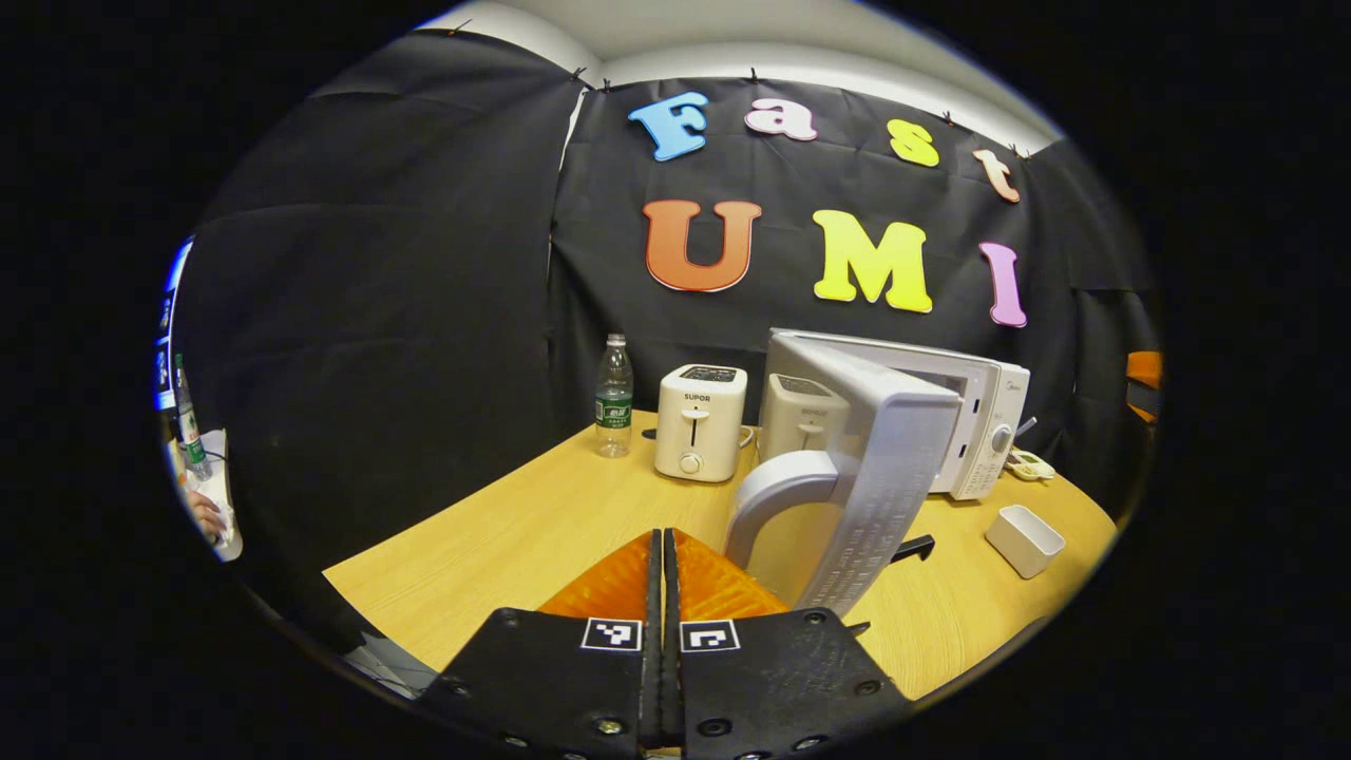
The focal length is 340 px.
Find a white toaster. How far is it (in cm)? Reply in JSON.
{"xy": [701, 402], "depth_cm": 44.7}
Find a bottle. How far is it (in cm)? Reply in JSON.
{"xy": [616, 373], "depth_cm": 52.2}
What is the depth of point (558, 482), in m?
0.440
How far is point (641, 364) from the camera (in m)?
0.863
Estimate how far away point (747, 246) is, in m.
0.778
